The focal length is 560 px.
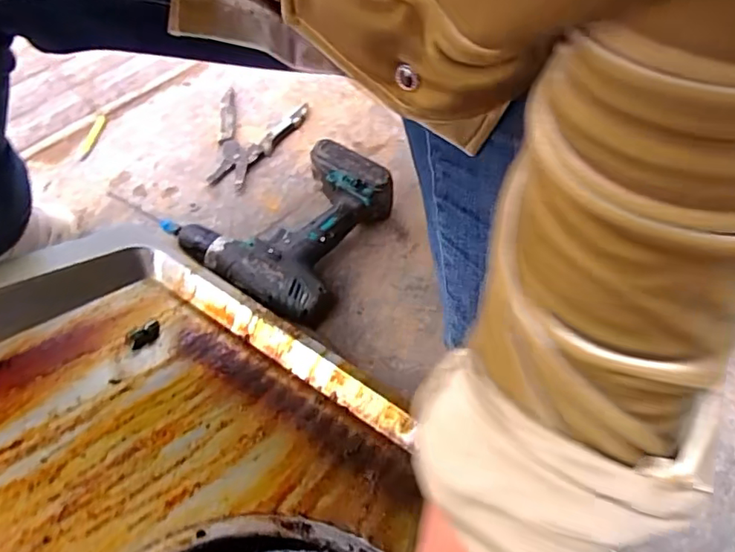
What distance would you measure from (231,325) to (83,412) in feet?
0.51

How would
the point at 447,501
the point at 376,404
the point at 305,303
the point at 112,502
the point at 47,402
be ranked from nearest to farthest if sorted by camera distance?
the point at 447,501, the point at 112,502, the point at 47,402, the point at 376,404, the point at 305,303

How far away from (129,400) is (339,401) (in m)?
0.18

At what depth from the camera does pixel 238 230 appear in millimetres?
680

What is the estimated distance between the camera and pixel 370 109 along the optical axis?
2.549ft

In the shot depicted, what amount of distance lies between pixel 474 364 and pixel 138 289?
0.41m

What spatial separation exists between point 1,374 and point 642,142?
1.513 feet

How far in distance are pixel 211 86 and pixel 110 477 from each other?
0.58 m

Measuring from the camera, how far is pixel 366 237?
0.67 m

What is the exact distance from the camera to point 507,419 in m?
0.22

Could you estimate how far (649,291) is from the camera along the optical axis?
17.0 cm

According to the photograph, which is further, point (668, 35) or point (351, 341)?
point (351, 341)

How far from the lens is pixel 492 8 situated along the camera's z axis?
0.16 meters

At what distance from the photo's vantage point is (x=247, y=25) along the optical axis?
375 mm

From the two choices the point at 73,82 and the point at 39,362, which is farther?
the point at 73,82

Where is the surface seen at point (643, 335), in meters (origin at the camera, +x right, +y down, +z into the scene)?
(0.090, 0.019, 0.182)

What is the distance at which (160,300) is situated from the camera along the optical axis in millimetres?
542

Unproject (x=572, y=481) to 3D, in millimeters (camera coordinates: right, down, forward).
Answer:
(75, 75, 205)

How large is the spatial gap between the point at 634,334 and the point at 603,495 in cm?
6.2

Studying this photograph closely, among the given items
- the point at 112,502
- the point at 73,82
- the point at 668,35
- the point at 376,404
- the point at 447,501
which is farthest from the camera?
the point at 73,82

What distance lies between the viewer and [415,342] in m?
0.61

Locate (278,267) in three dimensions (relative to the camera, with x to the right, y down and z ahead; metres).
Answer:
(-0.096, -0.009, 0.597)

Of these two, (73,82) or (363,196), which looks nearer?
(363,196)
